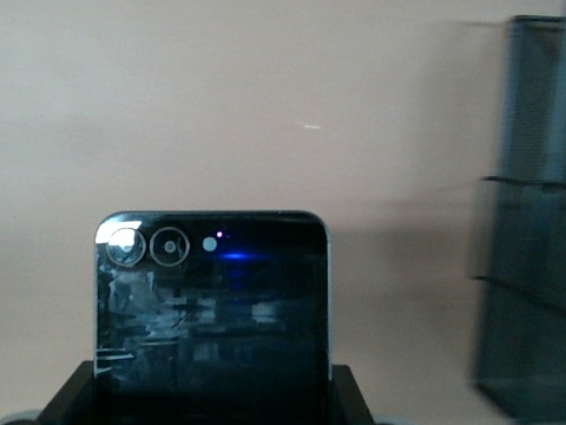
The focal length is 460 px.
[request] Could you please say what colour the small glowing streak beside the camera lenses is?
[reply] Blue
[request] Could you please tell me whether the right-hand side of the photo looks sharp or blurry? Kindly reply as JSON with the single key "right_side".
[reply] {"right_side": "blurry"}
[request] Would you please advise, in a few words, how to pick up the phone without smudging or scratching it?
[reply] Hold it gently by its edges.
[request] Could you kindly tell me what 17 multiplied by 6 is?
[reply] It is 102.
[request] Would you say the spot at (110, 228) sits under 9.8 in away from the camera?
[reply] Yep.
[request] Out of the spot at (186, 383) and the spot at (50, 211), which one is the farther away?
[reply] The spot at (50, 211).
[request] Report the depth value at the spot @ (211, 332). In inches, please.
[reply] Roughly 5.5 in.
